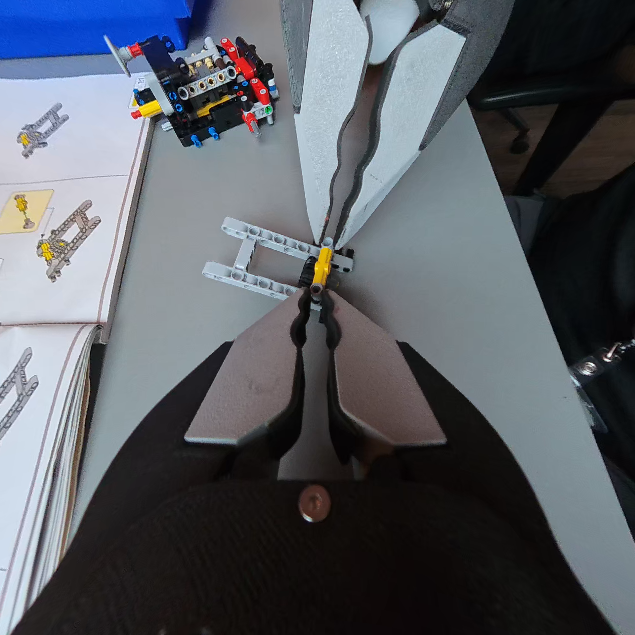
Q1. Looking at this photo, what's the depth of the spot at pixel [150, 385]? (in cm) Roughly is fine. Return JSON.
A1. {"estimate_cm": 16}

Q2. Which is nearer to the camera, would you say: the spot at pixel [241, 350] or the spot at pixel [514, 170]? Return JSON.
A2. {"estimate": "spot at pixel [241, 350]"}

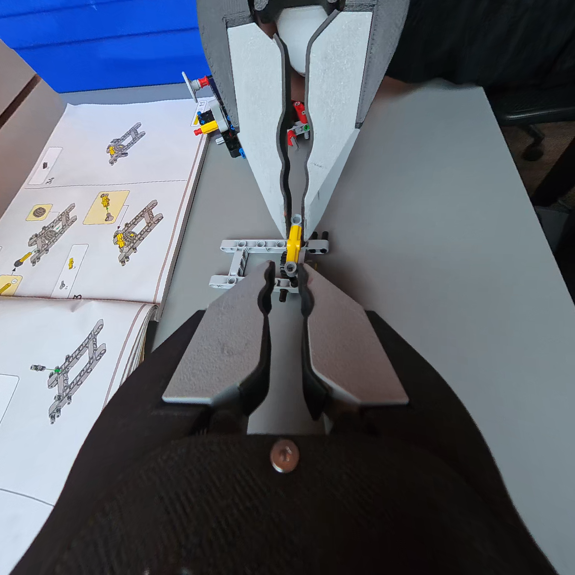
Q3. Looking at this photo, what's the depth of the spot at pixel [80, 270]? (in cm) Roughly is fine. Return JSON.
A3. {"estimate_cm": 20}

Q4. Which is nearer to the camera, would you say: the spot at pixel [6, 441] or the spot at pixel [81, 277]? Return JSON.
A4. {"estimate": "spot at pixel [6, 441]"}

